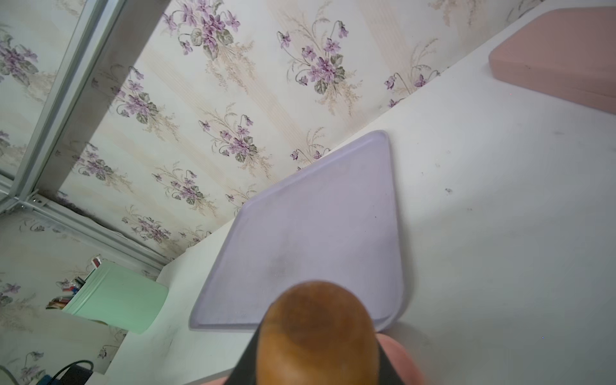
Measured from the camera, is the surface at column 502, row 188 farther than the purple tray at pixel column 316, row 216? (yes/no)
no
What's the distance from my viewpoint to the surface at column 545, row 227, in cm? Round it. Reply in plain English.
Around 15 cm.
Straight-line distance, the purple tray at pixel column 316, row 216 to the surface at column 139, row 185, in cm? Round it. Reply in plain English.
Around 52 cm, point to point.
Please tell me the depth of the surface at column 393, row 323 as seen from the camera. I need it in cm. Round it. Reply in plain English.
18 cm from the camera.
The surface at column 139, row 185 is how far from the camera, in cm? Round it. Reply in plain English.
57 cm or so.
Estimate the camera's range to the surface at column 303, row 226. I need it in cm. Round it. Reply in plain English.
The surface at column 303, row 226 sits about 34 cm away.
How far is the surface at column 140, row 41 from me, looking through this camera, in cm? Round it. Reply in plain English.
The surface at column 140, row 41 sits about 38 cm away.
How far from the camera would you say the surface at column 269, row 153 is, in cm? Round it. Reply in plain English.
About 49 cm.
